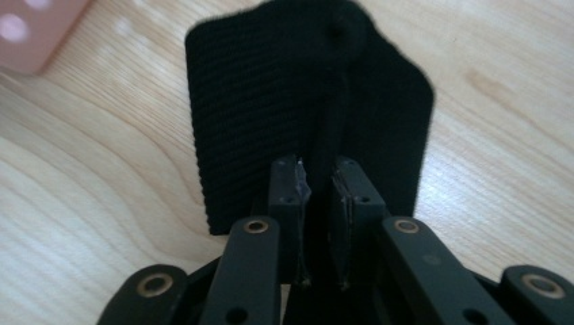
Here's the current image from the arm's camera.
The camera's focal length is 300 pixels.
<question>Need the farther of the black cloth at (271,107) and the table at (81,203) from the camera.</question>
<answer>The table</answer>
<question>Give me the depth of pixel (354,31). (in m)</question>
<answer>0.103 m</answer>
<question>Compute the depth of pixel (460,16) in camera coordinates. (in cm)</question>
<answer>12.9 cm</answer>
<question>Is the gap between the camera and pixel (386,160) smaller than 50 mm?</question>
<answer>No</answer>
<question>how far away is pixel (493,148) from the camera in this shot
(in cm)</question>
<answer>12.4 cm</answer>
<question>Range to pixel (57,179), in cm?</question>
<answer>12.5 cm</answer>
